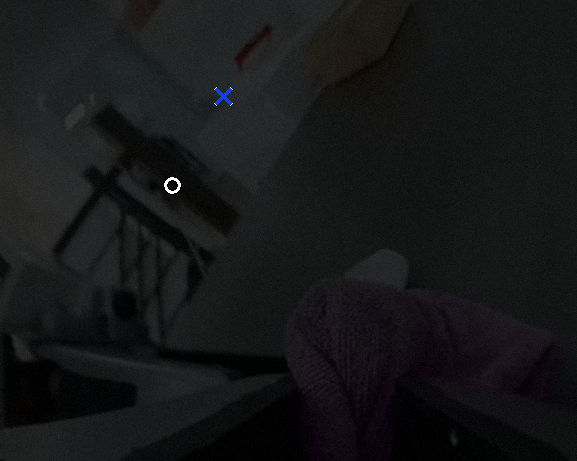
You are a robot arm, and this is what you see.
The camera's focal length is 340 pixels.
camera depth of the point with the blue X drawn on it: 673 mm
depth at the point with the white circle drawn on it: 2024 mm
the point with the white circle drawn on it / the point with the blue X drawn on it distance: 1465 mm
